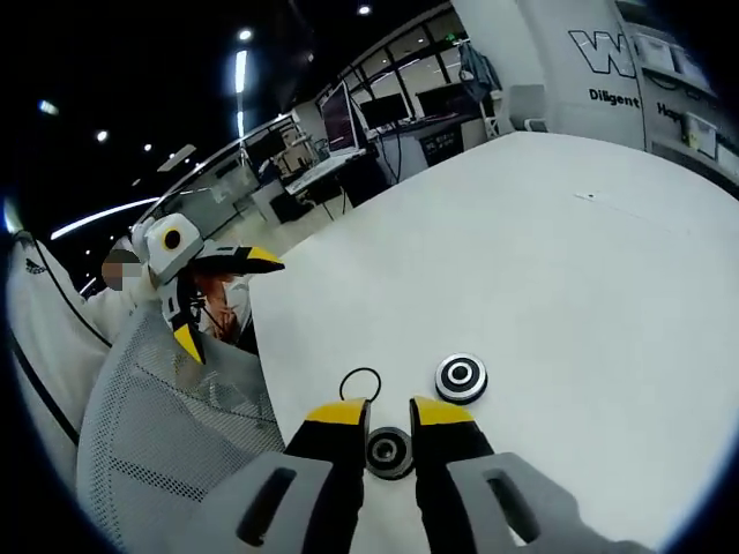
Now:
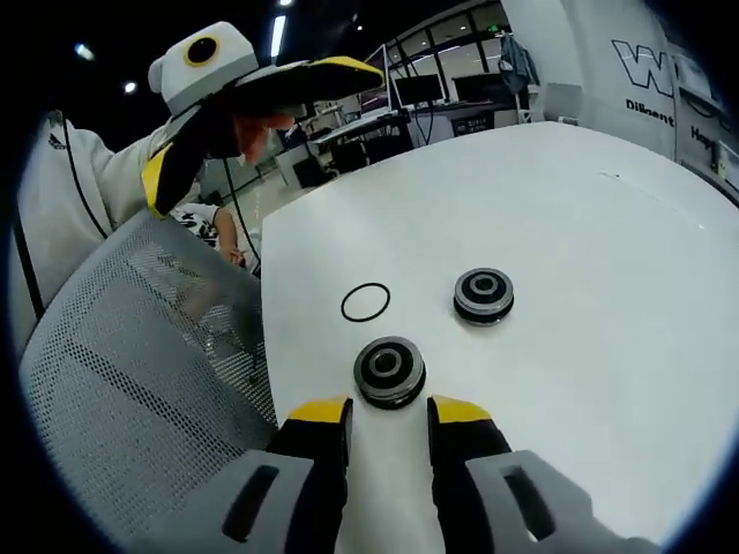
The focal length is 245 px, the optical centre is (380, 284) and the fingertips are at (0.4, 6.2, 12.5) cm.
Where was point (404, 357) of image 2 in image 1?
[399, 444]
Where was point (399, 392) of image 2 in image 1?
[398, 471]
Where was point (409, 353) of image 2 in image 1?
[402, 441]
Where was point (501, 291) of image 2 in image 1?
[476, 377]
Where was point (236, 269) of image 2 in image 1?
[232, 348]
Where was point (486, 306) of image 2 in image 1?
[464, 393]
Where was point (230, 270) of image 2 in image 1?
[227, 351]
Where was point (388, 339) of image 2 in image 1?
[384, 430]
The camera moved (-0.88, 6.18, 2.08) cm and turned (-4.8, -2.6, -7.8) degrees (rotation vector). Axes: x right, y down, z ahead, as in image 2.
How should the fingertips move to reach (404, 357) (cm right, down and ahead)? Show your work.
Same point in image 1: (399, 444)
Lens distortion: too large to triangulate
Depth ≈ 13.7 cm
Right of the camera = (x − centre x) × depth ÷ focal length = (404 − 380) × 13.7 ÷ 245 = 1.3 cm
Down from the camera = (y − centre y) × depth ÷ focal length = (357 − 284) × 13.7 ÷ 245 = 4.1 cm
Offset = (right, down, depth) − fingertips = (1.3, 4.1, 13.7) − (0.4, 6.2, 12.5) = (0.9, -2.1, 1.2) cm
Would closing now pinch that exact spot? no
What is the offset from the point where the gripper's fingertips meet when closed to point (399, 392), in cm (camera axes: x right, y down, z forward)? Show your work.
Same point in image 1: (398, 471)
Lens distortion: too large to triangulate
Depth ≈ 12.4 cm
Right of the camera ≈ 1.0 cm
Down from the camera ≈ 5.9 cm
Offset = (right, down, depth) − fingertips = (1.0, 5.9, 12.4) − (0.4, 6.2, 12.5) = (0.6, -0.3, -0.1) cm
Would closing now pinch that exact spot? yes
